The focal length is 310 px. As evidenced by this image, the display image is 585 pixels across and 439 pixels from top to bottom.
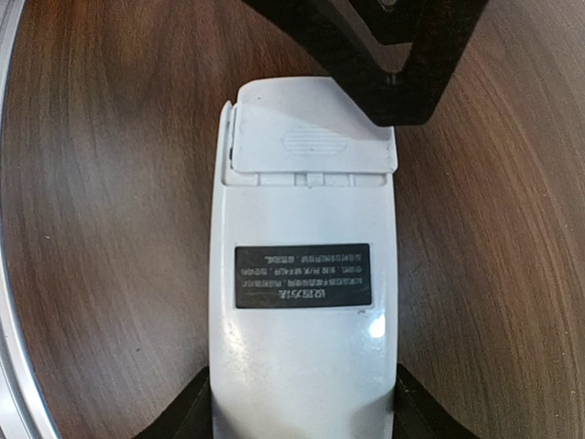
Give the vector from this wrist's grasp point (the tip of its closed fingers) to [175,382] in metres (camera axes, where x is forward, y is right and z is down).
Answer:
(0.001, -0.044, 0.004)

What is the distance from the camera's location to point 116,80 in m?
0.110

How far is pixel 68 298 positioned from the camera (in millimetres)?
93

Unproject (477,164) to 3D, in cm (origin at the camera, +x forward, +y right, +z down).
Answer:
(12.0, 8.0, -2.4)

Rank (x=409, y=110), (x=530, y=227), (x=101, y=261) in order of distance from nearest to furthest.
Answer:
1. (x=409, y=110)
2. (x=101, y=261)
3. (x=530, y=227)

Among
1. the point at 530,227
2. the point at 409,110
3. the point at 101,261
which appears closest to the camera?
the point at 409,110

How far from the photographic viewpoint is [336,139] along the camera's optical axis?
0.088 m

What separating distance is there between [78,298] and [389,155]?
0.120m

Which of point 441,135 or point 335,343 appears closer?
point 335,343

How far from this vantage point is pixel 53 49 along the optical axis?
0.362ft

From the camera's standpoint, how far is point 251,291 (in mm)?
81

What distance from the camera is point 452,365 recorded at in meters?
0.103

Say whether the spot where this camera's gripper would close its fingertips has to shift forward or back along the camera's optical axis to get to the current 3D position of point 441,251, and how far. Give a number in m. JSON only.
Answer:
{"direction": "forward", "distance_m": 0.019}

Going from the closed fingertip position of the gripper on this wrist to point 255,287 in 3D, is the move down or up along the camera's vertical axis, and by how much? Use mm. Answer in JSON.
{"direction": "up", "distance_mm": 36}

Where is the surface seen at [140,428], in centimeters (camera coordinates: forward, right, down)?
(8.7, -5.9, 7.9)

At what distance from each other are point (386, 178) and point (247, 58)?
0.257 feet

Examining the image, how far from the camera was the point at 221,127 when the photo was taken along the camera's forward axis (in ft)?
0.304

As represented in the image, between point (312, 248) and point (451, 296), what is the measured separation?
0.065 metres

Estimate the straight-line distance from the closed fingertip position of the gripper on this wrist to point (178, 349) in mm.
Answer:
44

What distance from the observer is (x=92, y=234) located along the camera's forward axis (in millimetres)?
99

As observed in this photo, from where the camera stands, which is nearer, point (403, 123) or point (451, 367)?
point (403, 123)

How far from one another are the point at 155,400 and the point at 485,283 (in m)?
0.136

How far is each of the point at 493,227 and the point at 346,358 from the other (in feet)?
0.287

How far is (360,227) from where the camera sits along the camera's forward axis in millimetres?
85

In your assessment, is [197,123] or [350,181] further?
[197,123]

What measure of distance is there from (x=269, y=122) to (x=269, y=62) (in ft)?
0.149

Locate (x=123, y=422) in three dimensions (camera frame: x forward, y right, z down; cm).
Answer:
(8.7, -6.6, 7.7)
